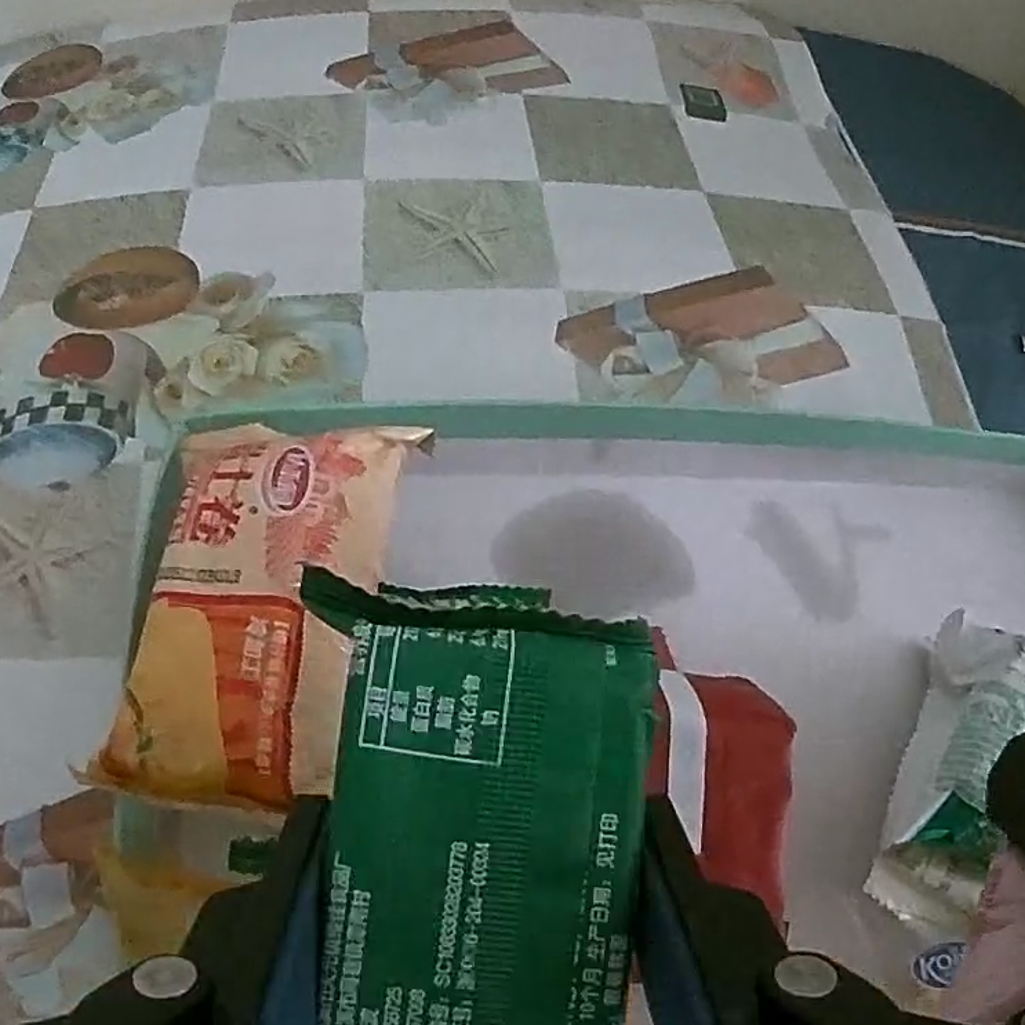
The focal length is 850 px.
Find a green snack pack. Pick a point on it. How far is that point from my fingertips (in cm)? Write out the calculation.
Where the fingertips would meet: at (472, 822), depth ≈ 13.1 cm
Green snack pack: at (495, 727), depth ≈ 10.5 cm
Ahead = object depth - fingertip depth = 10.5 - 13.1 = -2.6 cm
Right of the fingertips ≈ 0.3 cm
Down from the fingertips ≈ -1.9 cm
Distance = sqrt(ahead^2 + right^2 + down^2) = sqrt((-2.6)^2 + 0.3^2 + (-1.9)^2) = 3.2 cm
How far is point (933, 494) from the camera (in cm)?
25.3
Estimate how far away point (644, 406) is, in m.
0.22
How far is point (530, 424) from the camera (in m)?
0.22
